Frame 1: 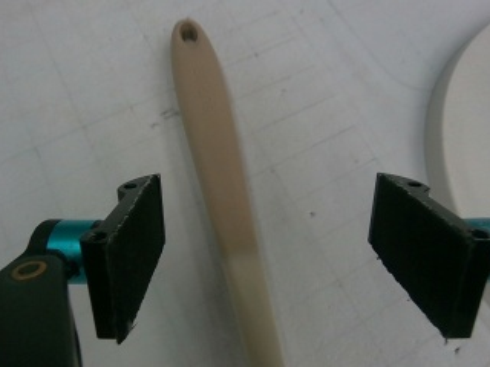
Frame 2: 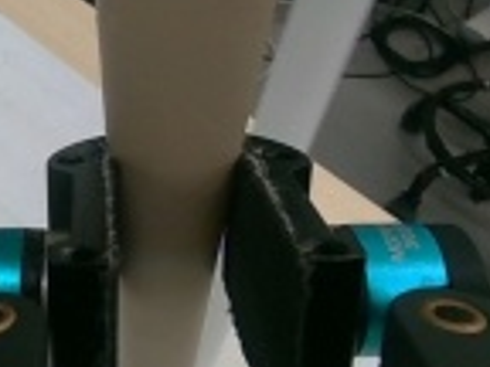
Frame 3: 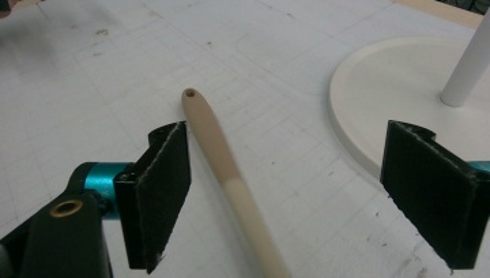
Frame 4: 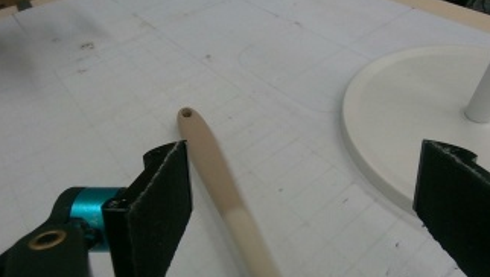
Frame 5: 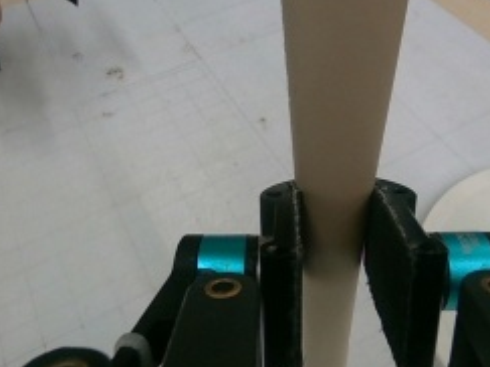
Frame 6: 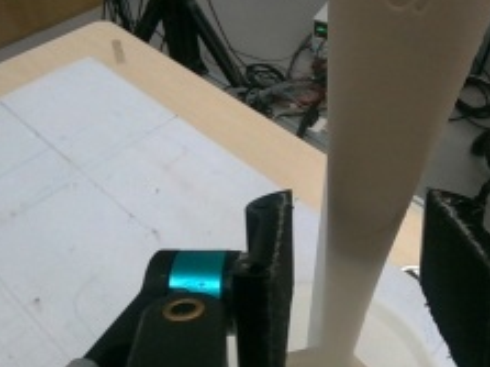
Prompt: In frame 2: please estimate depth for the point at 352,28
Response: 19.8 cm

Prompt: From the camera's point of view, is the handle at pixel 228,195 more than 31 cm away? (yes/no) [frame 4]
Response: no

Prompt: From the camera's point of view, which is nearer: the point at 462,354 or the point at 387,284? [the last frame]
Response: the point at 462,354

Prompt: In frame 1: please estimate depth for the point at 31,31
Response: 16.3 cm

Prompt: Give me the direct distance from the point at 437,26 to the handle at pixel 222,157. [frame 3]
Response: 31.4 cm

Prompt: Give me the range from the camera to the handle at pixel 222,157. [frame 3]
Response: 22.8 cm

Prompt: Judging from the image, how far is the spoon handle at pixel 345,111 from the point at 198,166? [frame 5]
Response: 27.7 cm

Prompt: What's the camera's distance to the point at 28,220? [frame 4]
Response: 23.5 cm

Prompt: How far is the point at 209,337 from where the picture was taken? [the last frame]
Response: 6.3 cm

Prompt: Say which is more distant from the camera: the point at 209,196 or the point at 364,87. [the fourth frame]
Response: the point at 364,87

